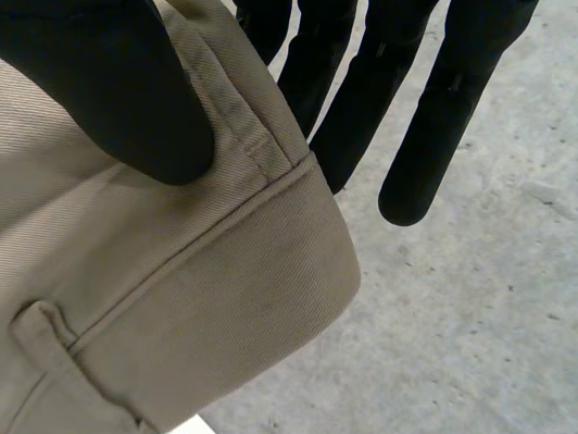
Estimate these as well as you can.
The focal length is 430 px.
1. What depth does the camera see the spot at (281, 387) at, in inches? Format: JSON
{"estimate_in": 25.7}
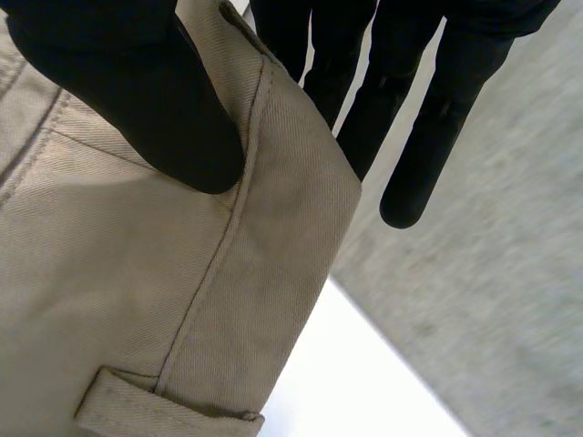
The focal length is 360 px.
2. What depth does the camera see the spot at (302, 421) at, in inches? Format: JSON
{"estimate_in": 16.5}
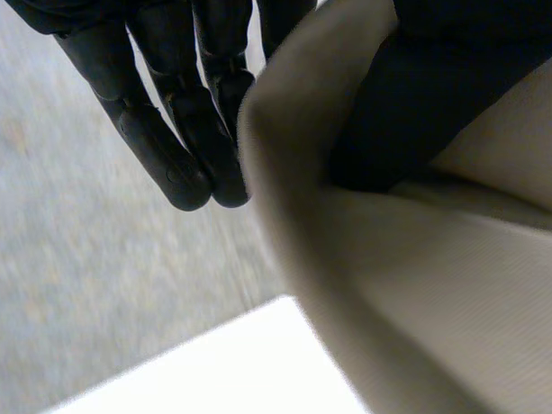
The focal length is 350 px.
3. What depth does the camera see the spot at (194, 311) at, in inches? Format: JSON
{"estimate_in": 24.4}
